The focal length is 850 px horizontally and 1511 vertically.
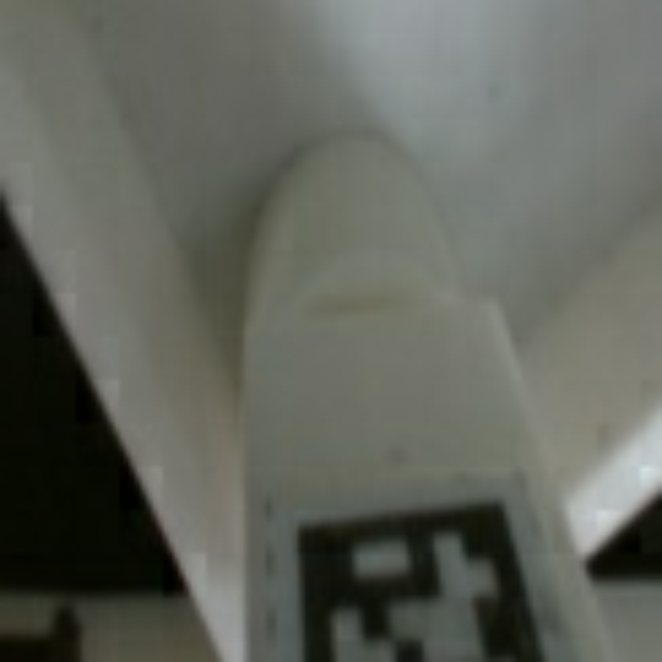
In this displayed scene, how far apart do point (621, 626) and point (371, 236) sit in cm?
7.1

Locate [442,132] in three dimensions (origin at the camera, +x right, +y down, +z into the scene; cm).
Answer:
(1.7, -1.7, 13.0)

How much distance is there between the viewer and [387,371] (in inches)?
3.77

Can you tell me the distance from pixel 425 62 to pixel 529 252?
0.083 ft

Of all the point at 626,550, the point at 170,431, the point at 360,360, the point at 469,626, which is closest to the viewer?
the point at 469,626

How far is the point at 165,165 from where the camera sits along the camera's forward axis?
0.415 ft

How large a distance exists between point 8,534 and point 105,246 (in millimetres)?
45

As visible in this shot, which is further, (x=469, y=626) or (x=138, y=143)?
(x=138, y=143)

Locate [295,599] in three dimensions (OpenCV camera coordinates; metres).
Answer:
(-0.003, 0.013, 0.078)

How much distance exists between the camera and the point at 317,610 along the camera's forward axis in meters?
0.077

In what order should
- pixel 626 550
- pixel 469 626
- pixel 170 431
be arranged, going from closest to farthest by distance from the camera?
pixel 469 626 → pixel 170 431 → pixel 626 550

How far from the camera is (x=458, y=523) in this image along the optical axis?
0.082 metres

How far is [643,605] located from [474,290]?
0.051 meters

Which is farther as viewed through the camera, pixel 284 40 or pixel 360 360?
pixel 284 40

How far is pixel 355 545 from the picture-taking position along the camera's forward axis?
81 mm

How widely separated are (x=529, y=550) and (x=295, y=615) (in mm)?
22

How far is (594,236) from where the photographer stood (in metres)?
0.137

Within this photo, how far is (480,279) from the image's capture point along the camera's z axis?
0.136 metres

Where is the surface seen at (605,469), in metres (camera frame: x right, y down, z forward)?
(0.043, 0.012, 0.133)

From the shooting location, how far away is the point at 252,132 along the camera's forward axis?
12.6 centimetres

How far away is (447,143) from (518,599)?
6.1cm

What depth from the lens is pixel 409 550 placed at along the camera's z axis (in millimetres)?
80
